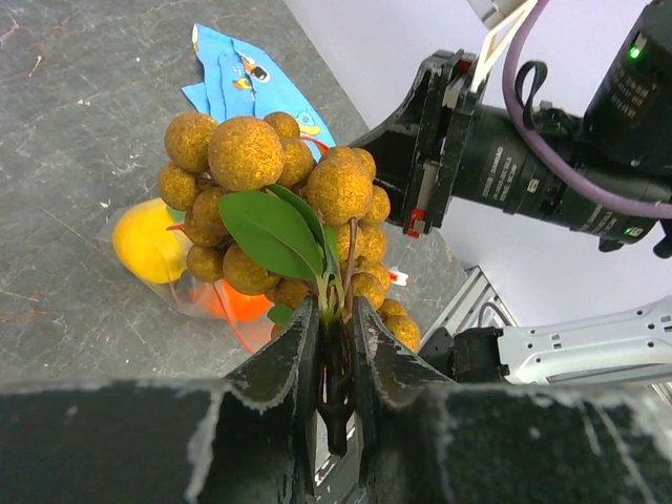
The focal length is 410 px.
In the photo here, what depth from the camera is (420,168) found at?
0.233m

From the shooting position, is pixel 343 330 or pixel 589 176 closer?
pixel 343 330

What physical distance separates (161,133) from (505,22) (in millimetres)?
432

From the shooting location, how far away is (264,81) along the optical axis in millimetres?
627

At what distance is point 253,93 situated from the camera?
0.605 metres

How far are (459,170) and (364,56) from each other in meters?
0.634

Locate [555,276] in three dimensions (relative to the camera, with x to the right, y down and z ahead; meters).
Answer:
(0.398, 0.047, 0.758)

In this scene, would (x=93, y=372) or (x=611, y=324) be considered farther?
(x=611, y=324)

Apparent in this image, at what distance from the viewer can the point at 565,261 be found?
2.419 ft

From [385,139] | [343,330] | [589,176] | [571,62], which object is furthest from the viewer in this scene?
[571,62]

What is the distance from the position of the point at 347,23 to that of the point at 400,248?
44.0 centimetres

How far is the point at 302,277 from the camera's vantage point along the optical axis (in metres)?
0.140

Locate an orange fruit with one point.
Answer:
(243,305)

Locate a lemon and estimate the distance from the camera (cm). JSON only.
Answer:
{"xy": [145, 243], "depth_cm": 36.9}

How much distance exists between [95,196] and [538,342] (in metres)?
0.516

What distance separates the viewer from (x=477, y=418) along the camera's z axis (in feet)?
0.105

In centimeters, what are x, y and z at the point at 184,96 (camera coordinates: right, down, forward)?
(-21.3, -20.9, 54.7)

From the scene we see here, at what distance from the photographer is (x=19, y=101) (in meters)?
0.413

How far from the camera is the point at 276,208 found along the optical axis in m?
0.143
